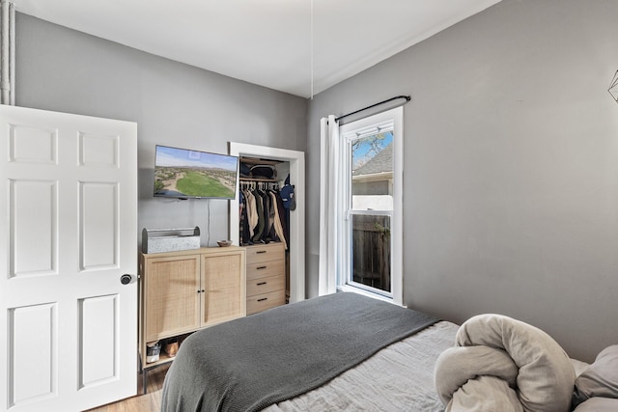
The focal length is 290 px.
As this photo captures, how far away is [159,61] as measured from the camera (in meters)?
2.56

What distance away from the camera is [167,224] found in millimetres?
2582

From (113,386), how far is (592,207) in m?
3.15

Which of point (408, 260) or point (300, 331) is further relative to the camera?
point (408, 260)

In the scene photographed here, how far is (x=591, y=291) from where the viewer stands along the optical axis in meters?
1.48

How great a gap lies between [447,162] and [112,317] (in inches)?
103

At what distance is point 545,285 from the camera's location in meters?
1.63

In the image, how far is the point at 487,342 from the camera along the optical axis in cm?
93

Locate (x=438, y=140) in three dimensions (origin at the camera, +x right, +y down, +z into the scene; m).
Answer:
(0.94, -0.47, 2.12)

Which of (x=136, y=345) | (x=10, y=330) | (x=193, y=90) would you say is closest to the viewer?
(x=10, y=330)

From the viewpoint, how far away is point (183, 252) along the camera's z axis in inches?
93.1

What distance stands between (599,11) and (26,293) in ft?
11.7

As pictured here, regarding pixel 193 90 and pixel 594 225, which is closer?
pixel 594 225

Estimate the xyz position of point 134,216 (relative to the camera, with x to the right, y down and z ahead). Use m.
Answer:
(-1.29, 0.08, 2.17)

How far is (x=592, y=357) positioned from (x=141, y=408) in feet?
8.97

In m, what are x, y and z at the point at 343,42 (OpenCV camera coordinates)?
(0.27, -1.29, 2.32)

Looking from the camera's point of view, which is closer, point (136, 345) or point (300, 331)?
point (300, 331)

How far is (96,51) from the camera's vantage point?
2.27 metres

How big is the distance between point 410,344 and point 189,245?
1813 mm

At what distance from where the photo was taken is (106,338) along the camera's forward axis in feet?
6.80

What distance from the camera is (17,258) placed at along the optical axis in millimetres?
1813

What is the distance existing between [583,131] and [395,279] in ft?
4.98

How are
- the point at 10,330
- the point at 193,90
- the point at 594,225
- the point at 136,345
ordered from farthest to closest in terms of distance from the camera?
the point at 193,90, the point at 136,345, the point at 10,330, the point at 594,225
